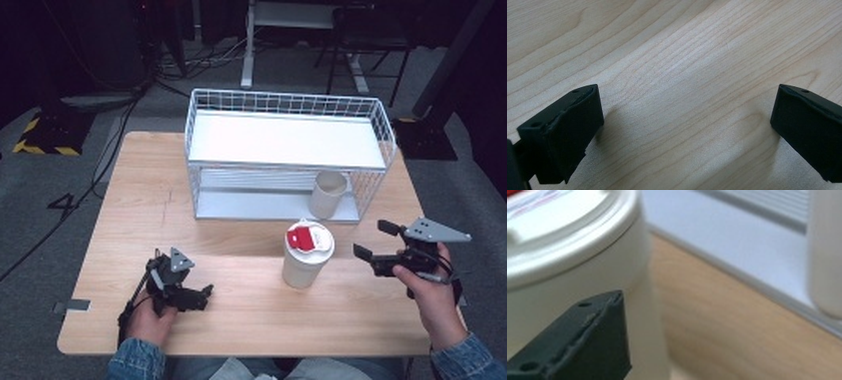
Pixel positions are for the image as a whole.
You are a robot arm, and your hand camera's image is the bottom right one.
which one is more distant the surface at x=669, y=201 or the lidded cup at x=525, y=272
The surface at x=669, y=201
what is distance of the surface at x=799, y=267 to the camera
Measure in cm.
28.5 cm
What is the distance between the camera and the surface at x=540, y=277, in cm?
12.6 cm
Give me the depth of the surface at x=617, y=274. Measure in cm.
14.4 cm
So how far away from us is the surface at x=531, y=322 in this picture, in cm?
13.7 cm
